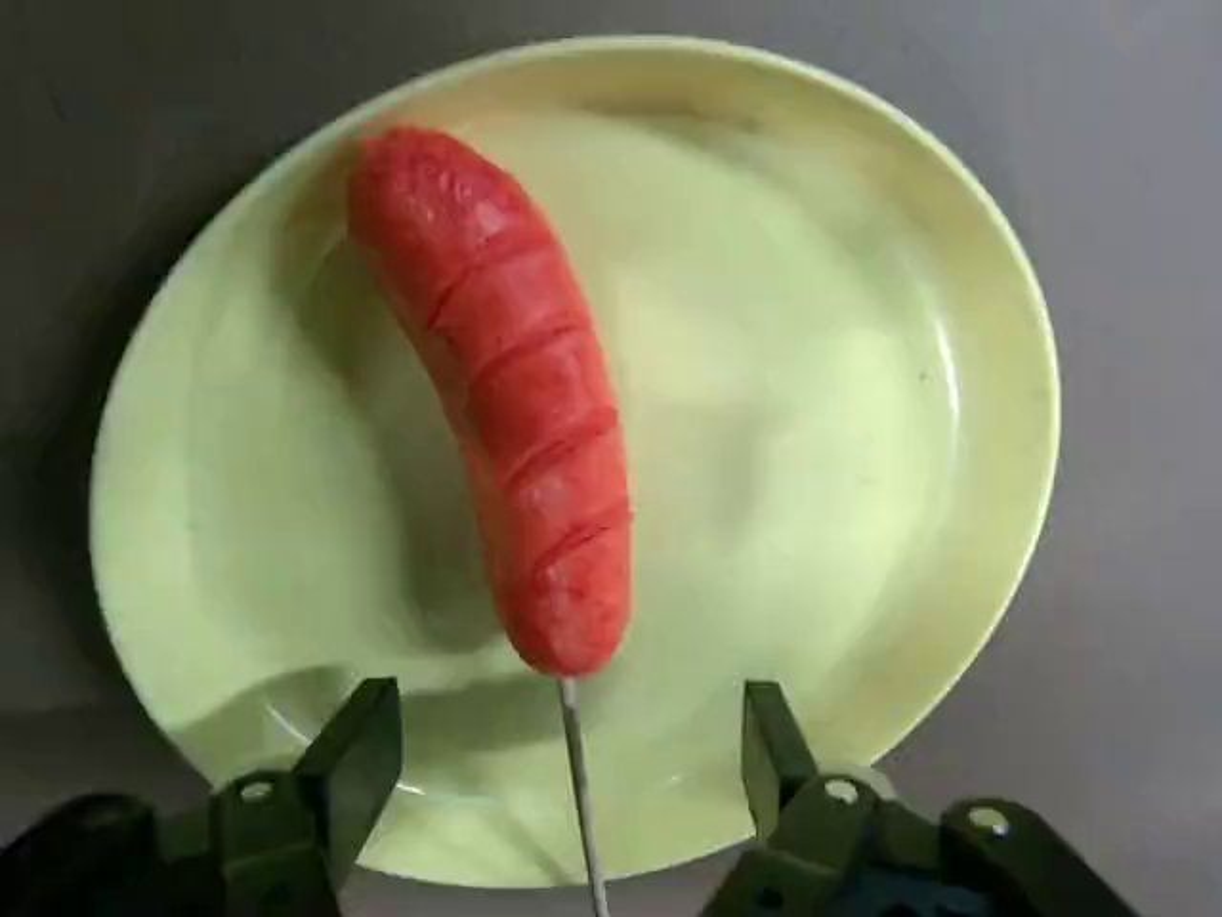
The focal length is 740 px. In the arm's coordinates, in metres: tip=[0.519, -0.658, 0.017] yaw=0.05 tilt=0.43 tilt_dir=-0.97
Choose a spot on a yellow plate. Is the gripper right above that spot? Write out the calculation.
Yellow plate: pixel (800, 419)
Where the gripper would land: (575, 709)
Offset right in the picture ≈ 0.055 m
Offset up in the picture ≈ 0.051 m
Picture right, in the arm's axes = (cos(yaw), sin(yaw)) = (cos(0.05), sin(0.05)) = (0.999, 0.050)
Picture up, in the arm's axes = (-sin(yaw), cos(yaw)) = (-0.050, 0.999)
Move = offset right × picture right + offset up × picture up = 0.055 × (0.999, 0.050) + 0.051 × (-0.050, 0.999) = (0.052, 0.054) m
Goal = tip + move = (0.519, -0.658) + (0.052, 0.054) = (0.571, -0.604) m
Distance to move = √(0.052² + 0.054²) = 0.075 m
Lined up (within 0.02 m)? 0.075 ≥ 0.02, so no
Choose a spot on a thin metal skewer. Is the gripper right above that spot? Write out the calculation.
Thin metal skewer: pixel (577, 784)
Where the gripper would land: (575, 709)
Offset right in the picture ≈ -0.001 m
Offset up in the picture ≈ -0.019 m
Picture right, in the arm's axes = (cos(yaw), sin(yaw)) = (cos(0.05), sin(0.05)) = (0.999, 0.050)
Picture up, in the arm's axes = (-sin(yaw), cos(yaw)) = (-0.050, 0.999)
Move = offset right × picture right + offset up × picture up = -0.001 × (0.999, 0.050) + (-0.019) × (-0.050, 0.999) = (0.000, -0.019) m
Goal = tip + move = (0.519, -0.658) + (0.000, -0.019) = (0.519, -0.677) m
Distance to move = √(0.000² + (-0.019)²) = 0.019 m
Lined up (within 0.02 m)? 0.019 < 0.02, so yes
